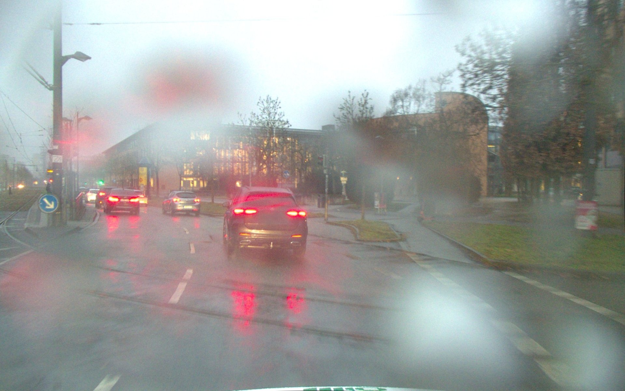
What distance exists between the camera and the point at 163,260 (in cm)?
1133

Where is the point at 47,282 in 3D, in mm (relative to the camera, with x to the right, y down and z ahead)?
(-9332, 2957, 18140)

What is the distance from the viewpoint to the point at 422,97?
38.7 metres

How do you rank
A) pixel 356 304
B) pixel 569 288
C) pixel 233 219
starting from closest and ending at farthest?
pixel 356 304 < pixel 569 288 < pixel 233 219

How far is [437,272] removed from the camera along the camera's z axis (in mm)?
10218

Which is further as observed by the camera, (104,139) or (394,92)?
(394,92)

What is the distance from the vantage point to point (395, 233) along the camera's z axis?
18.6 meters

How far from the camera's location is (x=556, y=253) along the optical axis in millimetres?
12096

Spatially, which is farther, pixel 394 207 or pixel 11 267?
pixel 394 207

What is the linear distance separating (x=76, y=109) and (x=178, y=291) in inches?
524

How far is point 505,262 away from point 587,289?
3.58 meters

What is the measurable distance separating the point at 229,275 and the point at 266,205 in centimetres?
253

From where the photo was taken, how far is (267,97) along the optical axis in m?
37.9

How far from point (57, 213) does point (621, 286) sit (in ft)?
56.1

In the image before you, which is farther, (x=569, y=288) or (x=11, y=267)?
(x=11, y=267)

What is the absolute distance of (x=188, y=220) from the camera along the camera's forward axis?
104 ft

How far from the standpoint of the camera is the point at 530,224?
20.3 meters

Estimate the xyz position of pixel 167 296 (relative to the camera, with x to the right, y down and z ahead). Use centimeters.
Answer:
(-206, 136, 723)

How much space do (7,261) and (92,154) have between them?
4369mm

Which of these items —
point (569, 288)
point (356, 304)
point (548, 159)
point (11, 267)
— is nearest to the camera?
point (356, 304)

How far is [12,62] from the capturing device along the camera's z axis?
18728 mm

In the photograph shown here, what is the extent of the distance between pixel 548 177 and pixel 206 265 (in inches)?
689

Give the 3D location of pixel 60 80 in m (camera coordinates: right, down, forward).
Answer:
(-8.98, -3.71, 18.35)
